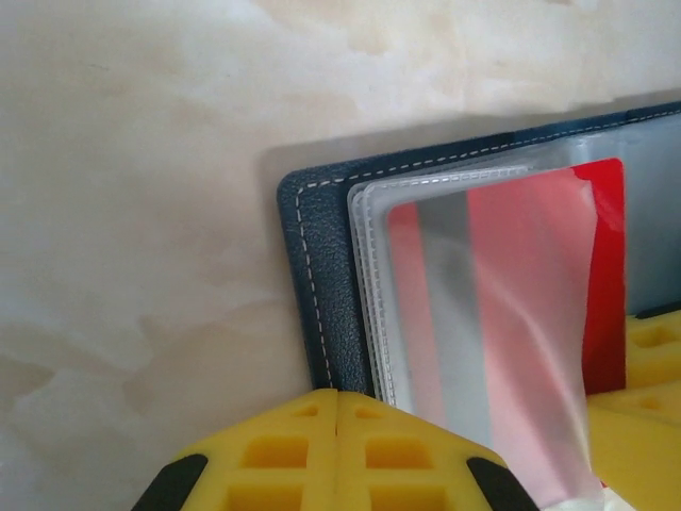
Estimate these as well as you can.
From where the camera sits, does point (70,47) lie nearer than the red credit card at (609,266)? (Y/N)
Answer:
Y
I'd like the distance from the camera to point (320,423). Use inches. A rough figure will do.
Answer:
3
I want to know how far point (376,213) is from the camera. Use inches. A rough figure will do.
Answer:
3
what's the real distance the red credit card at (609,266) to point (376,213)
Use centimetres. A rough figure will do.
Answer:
6
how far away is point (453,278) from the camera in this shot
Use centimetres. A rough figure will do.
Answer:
9
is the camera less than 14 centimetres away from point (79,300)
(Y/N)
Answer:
Y
